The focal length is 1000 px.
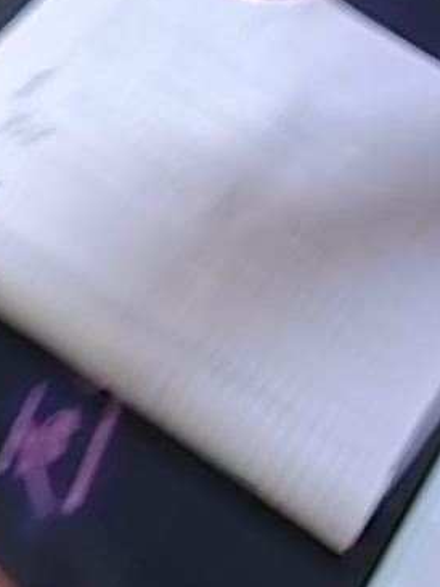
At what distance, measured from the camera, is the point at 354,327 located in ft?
1.346

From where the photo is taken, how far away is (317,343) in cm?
40.5

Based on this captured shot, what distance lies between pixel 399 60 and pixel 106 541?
254 millimetres

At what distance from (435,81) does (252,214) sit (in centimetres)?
11.3

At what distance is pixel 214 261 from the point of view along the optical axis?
0.421m

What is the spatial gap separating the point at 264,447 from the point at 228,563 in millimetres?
47

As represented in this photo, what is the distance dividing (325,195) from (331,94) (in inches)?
2.12

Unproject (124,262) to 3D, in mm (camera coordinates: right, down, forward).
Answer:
(-39, -13, 417)

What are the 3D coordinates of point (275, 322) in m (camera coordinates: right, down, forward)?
(0.023, 0.012, 0.408)

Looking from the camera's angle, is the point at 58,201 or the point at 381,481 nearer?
the point at 381,481

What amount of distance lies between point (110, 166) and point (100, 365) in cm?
9.4

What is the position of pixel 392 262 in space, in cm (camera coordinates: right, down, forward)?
(7.4, -1.3, 42.4)

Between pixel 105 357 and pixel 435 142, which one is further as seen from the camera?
pixel 435 142

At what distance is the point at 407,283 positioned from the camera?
420 mm

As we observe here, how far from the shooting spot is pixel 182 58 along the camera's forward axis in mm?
461

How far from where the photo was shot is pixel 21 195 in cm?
42.4

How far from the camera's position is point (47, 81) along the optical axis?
45.5cm

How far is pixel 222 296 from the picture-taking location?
0.413 meters

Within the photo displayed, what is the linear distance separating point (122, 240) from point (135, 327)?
0.041 meters

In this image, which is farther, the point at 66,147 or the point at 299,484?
the point at 66,147

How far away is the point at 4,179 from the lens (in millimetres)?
427
